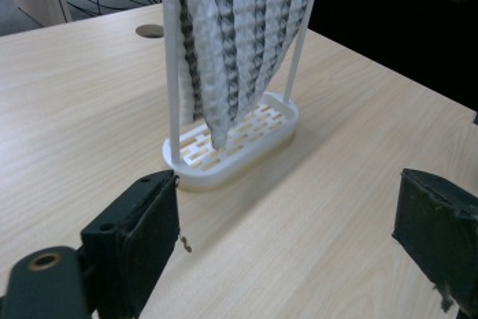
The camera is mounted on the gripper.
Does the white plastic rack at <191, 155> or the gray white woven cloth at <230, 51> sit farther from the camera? the white plastic rack
